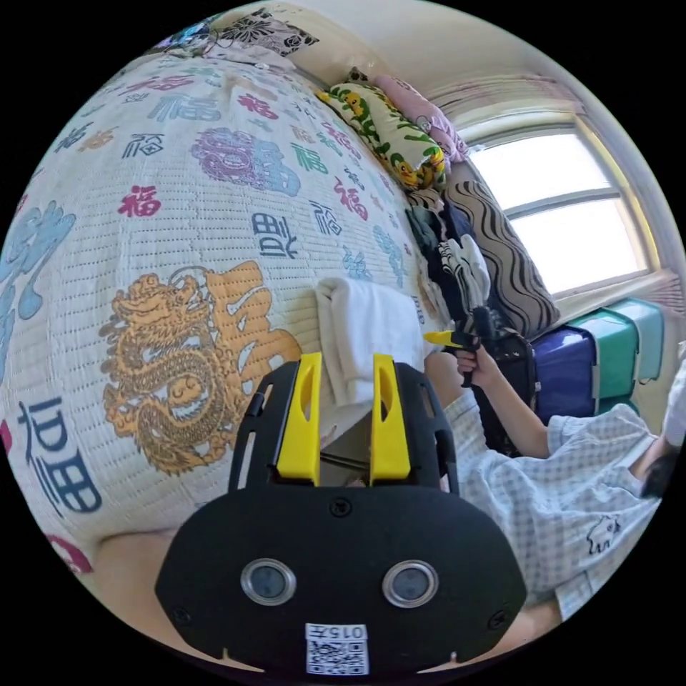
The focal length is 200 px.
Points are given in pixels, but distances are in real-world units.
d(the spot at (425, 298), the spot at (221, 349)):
643 millimeters
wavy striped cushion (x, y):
(504, 253)
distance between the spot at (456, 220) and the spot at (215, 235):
969 millimeters
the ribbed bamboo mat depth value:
not visible
